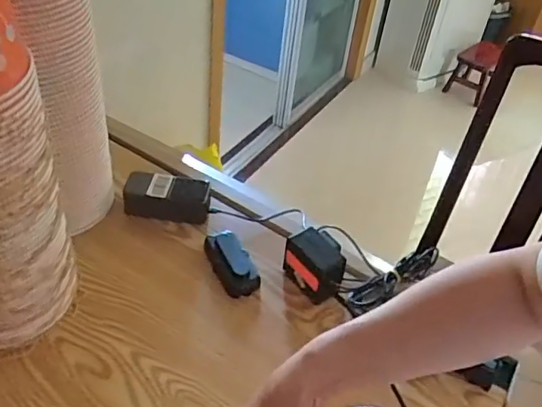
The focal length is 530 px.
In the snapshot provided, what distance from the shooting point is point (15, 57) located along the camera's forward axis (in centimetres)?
46.8

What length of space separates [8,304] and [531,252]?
1.757ft

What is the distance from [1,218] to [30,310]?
0.151m

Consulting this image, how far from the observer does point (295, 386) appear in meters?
0.467

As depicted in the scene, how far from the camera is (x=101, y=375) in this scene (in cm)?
64.7

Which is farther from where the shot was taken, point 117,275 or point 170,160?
point 170,160

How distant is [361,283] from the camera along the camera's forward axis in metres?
0.770

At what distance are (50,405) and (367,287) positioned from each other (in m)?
0.419

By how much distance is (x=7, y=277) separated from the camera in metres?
0.572

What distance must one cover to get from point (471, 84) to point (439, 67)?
0.591 ft

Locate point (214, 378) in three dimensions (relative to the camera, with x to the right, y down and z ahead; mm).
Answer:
(-67, 204, 659)

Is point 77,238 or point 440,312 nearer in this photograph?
point 440,312

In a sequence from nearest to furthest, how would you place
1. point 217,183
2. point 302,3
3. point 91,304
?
point 91,304 < point 217,183 < point 302,3

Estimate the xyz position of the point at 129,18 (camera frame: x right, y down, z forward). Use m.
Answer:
(-0.518, -0.677, 1.845)

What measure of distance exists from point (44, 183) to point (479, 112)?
3.039 ft

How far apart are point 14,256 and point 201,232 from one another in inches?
11.99

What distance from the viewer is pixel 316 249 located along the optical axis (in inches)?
28.31

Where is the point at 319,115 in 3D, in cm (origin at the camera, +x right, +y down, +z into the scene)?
(25.5, -46.7, 272.7)

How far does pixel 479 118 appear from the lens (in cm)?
115.1

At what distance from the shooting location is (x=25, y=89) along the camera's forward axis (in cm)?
49.2

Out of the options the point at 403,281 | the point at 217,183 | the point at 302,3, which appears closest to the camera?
the point at 403,281

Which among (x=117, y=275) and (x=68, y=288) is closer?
(x=68, y=288)

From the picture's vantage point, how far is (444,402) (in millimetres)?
669
